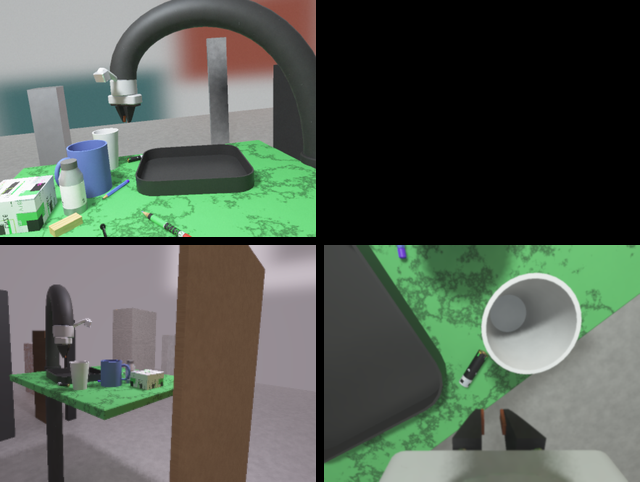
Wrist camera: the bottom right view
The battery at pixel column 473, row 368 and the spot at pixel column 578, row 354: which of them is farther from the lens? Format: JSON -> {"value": "spot at pixel column 578, row 354"}
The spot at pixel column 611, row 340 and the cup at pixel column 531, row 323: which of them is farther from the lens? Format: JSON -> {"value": "spot at pixel column 611, row 340"}
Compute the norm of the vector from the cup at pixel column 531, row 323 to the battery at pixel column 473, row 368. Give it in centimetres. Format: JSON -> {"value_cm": 8.6}
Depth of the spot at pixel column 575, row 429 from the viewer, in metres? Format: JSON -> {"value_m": 1.203}
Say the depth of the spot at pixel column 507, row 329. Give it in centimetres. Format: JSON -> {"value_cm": 23.4}
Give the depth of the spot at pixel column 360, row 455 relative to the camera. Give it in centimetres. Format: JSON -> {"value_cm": 29.5}
